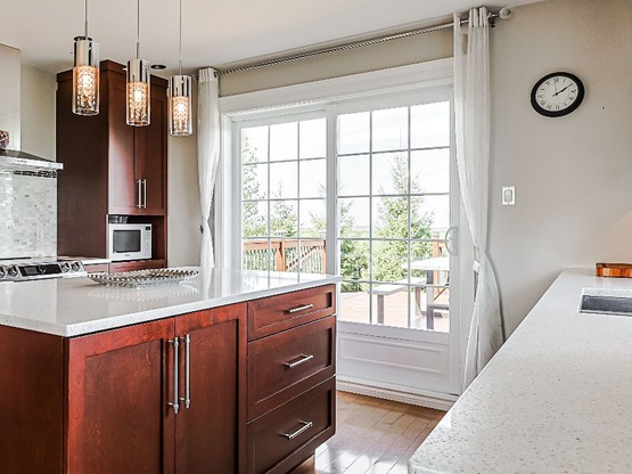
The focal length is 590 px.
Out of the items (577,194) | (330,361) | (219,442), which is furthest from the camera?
(577,194)

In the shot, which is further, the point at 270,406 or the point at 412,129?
the point at 412,129

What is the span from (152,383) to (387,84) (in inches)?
118

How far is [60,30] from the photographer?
11.6ft

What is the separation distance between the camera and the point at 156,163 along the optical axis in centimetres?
480

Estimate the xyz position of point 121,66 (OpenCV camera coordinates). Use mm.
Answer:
(-1524, -1337, 4355)

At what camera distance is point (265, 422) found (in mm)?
2372

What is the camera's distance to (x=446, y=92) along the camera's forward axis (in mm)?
4059

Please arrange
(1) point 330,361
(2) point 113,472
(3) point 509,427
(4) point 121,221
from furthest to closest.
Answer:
(4) point 121,221, (1) point 330,361, (2) point 113,472, (3) point 509,427

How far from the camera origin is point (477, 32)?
149 inches

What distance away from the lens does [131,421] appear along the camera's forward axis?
162cm

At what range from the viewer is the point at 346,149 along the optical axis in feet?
14.5

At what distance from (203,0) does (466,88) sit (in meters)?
1.67

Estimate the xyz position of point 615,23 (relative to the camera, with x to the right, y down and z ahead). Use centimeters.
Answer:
(153, -115, 364)

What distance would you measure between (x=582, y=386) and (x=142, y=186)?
4.10 metres

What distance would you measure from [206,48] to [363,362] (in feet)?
8.25

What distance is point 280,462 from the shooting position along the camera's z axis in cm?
253

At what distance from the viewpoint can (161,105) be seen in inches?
189

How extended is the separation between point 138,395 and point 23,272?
2.45 m

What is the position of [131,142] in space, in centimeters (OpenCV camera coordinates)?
(-149, -76, 451)

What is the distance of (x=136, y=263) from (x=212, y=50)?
5.86ft

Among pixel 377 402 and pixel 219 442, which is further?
pixel 377 402

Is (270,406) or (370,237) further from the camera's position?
(370,237)
